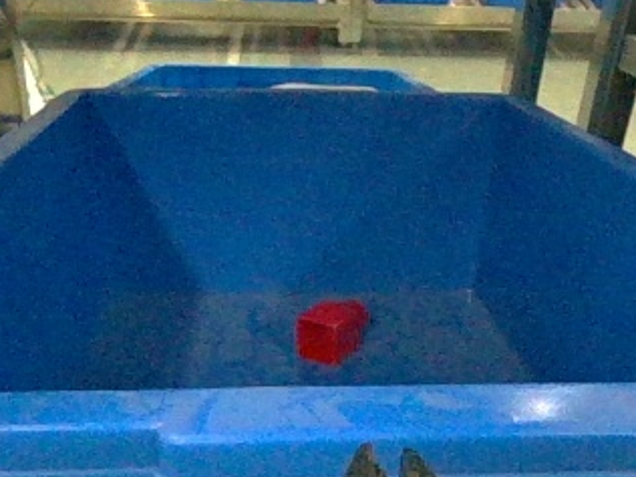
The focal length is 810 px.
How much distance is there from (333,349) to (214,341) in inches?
3.77

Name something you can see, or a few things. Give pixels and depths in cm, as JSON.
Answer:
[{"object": "red block", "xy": [331, 329], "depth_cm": 55.7}]

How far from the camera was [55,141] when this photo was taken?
51.8cm

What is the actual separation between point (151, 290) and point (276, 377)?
171mm

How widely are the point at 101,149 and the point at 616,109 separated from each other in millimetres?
669

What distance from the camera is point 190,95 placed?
0.638 m

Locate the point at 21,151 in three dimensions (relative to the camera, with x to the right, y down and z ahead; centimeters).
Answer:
(-16.3, -4.7, 44.3)

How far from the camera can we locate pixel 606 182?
46.0cm

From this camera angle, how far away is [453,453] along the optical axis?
0.609 feet

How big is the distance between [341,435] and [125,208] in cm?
49.8

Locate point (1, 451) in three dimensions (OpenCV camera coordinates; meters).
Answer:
(-0.073, 0.049, 0.180)

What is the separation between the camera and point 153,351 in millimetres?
583

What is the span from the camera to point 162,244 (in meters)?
0.668

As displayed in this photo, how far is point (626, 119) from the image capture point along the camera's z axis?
101.9 cm

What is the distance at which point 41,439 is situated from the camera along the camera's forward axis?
0.593 ft
